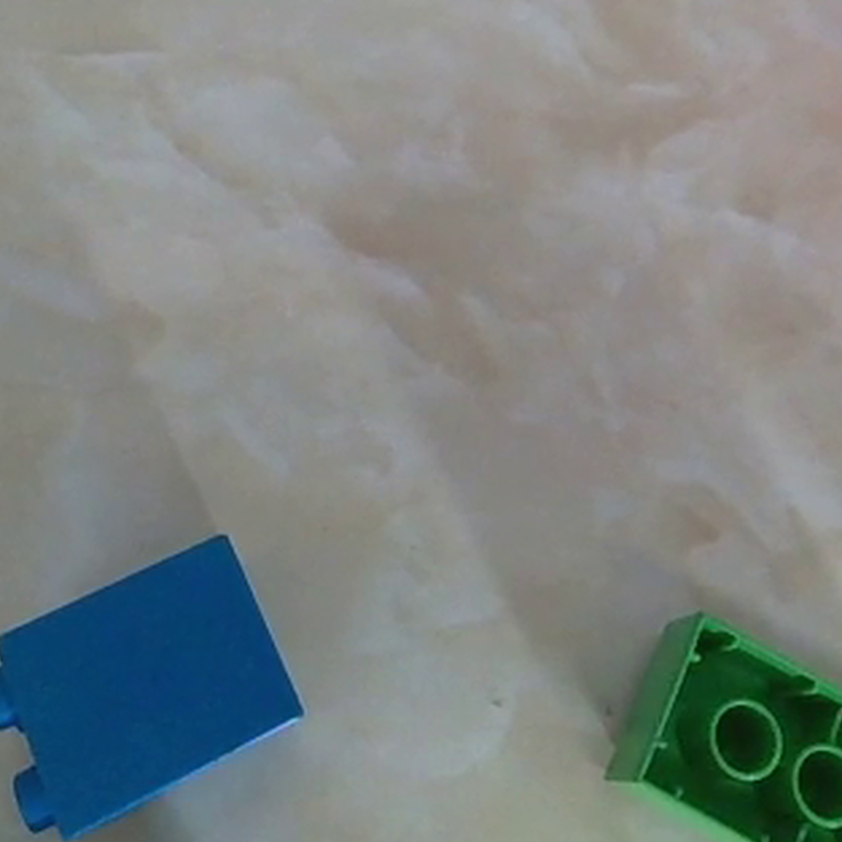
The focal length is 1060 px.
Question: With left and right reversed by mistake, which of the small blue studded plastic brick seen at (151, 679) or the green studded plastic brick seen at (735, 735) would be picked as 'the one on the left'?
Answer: The green studded plastic brick.

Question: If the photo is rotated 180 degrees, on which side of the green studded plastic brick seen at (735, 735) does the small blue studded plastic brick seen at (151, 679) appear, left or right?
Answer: Right.

